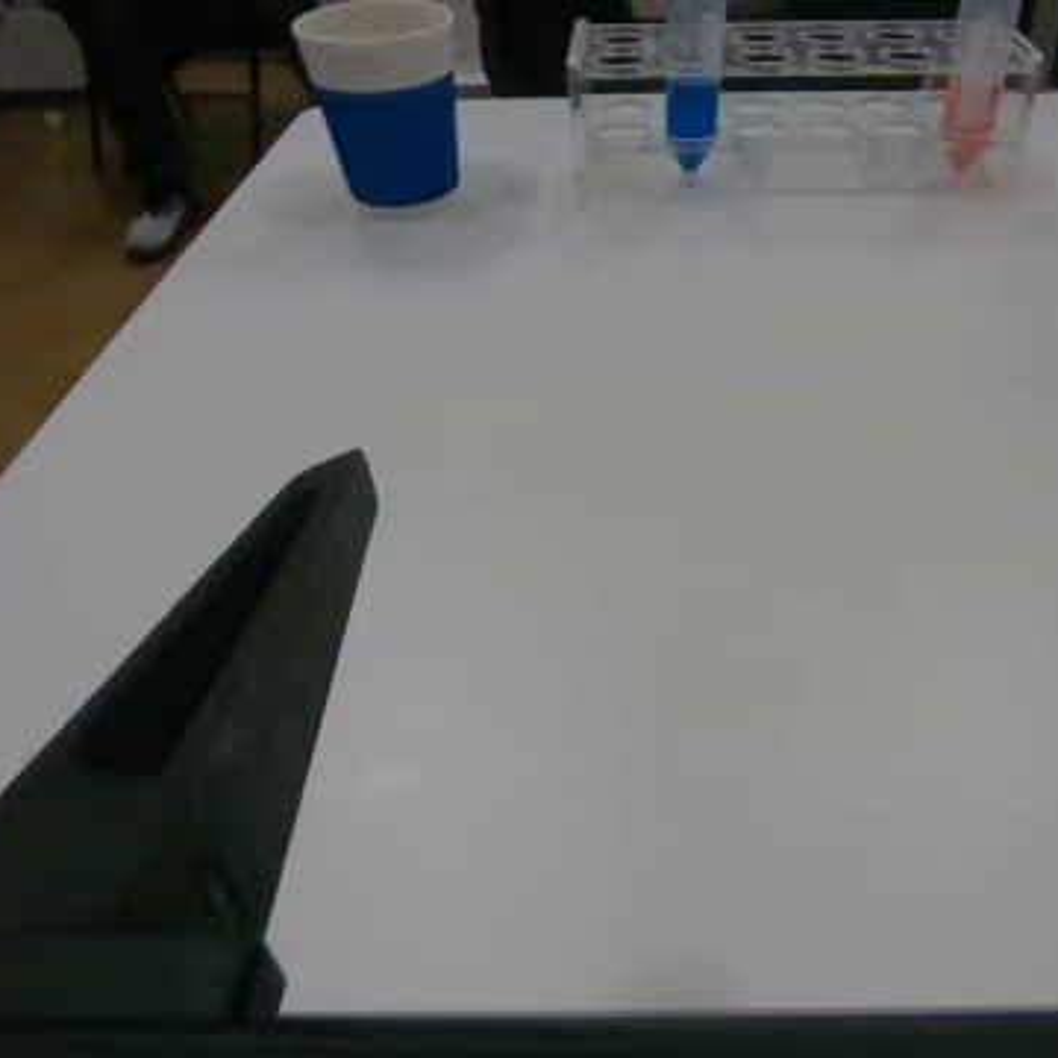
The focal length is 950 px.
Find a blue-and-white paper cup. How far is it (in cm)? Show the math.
Location: (395, 72)
Endpoints: (320, 105), (453, 102)
Apparent size = sqrt((453 - 320)**2 + (105 - 102)**2) = 133 px
Real size ~ 6.3 cm
Depth = focal length * real size / apparent size = 950 * 6.3 / 133 = 45.0 cm
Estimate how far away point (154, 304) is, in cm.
43.8
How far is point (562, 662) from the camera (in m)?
0.284
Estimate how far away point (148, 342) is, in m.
0.415
